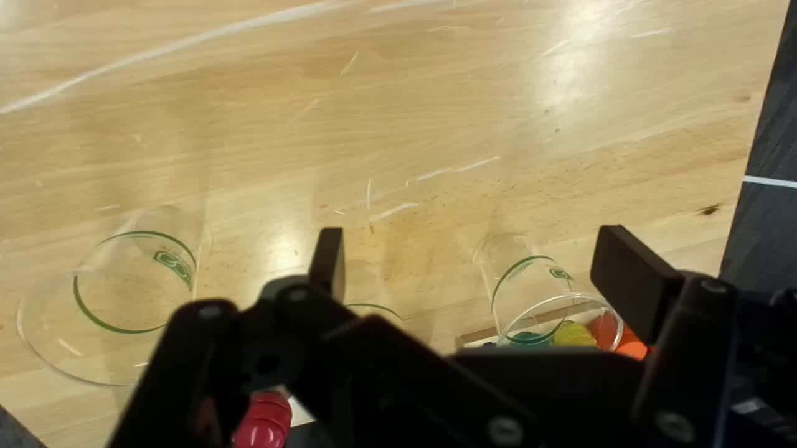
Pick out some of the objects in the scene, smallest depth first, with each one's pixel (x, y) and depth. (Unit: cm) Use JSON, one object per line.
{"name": "clear glass beaker", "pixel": [534, 302], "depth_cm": 34.1}
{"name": "clear glass beaker", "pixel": [100, 322], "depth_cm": 38.0}
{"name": "clear glass beaker", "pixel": [366, 294], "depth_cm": 41.7}
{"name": "yellow ball", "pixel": [570, 333], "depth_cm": 44.9}

